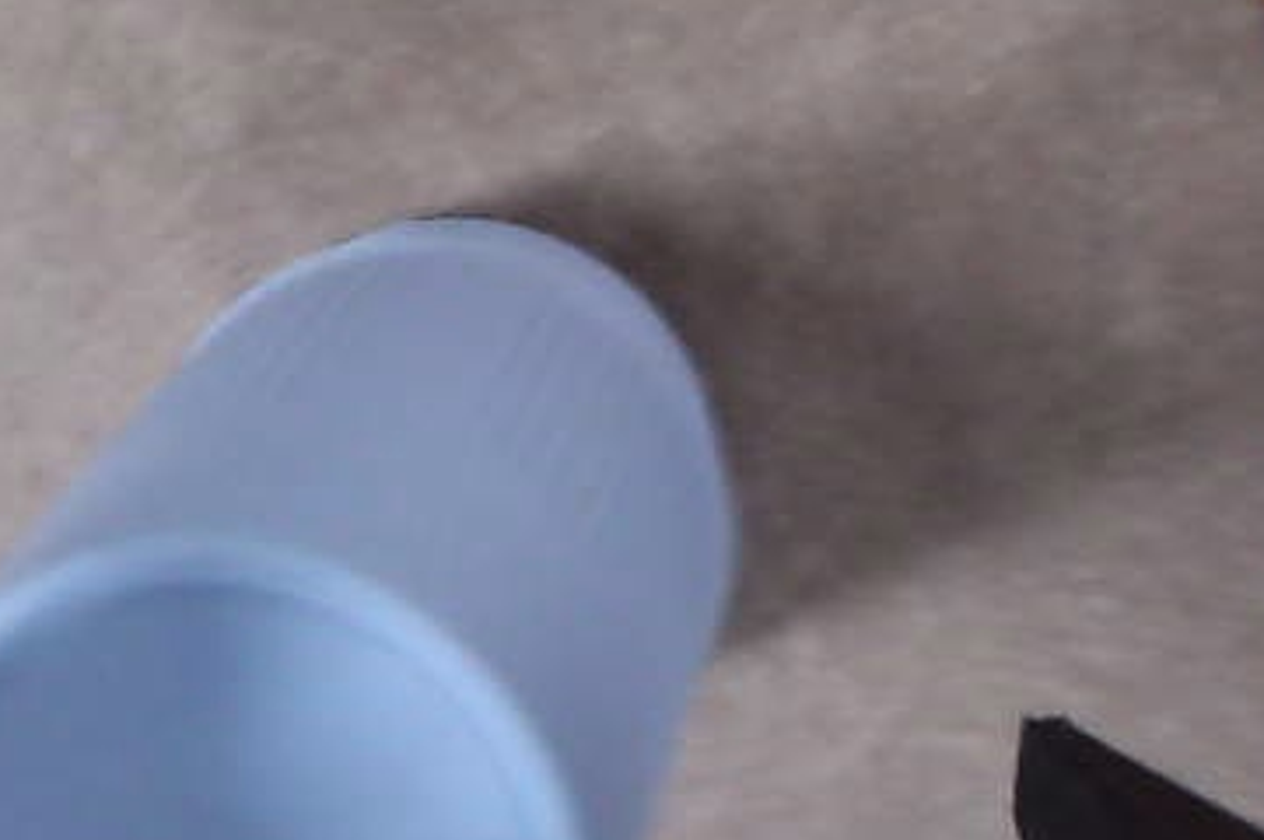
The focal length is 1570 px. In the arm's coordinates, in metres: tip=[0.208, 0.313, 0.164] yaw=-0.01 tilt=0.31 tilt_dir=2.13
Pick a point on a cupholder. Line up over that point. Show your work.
Cupholder: at (372, 509)
Spot straight below the gripper: (446, 776)
Offset right in the image ≈ -0.007 m
Offset up in the image ≈ 0.020 m
Image right, in the arm's axes = (cos(yaw), sin(yaw)) = (cos(-0.01), sin(-0.01)) = (1.000, -0.010)
Image up, in the arm's axes = (-sin(yaw), cos(yaw)) = (0.010, 1.000)
Move = offset right × image right + offset up × image up = -0.007 × (1.000, -0.010) + 0.020 × (0.010, 1.000) = (-0.007, 0.020) m
New position = tip + move = (0.208, 0.313) + (-0.007, 0.020) = (0.201, 0.333) m
Length of the move = √((-0.007)² + 0.020²) = 0.021 m
Already lined up (within 0.02 m)? 0.021 ≥ 0.02, so no
